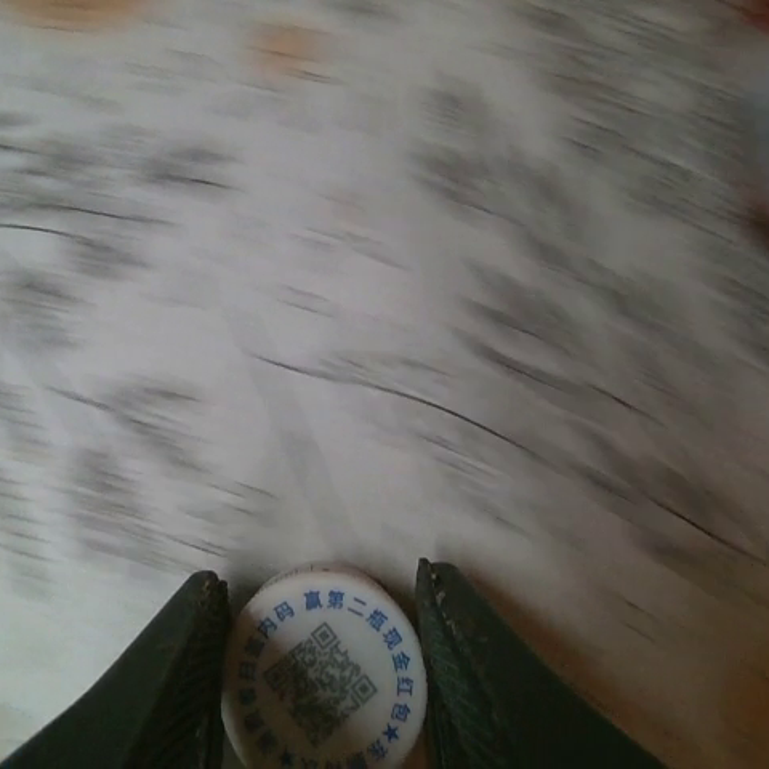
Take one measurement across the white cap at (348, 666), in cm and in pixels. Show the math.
True size: about 2.7 cm
Edge pixels: (226, 666), (423, 666)
Size in the image = 423 - 226 = 197 px
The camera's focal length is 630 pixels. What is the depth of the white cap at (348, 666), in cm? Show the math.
Distance from the camera = focal length * true size / size in the image = 630 * 2.7 / 197 = 8.6 cm
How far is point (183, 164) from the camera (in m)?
0.12
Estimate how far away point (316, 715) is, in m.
0.08
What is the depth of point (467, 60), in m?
0.12
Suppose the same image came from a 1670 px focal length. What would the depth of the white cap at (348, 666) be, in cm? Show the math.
Distance from the camera = focal length * true size / size in the image = 1670 * 2.7 / 197 = 22.9 cm
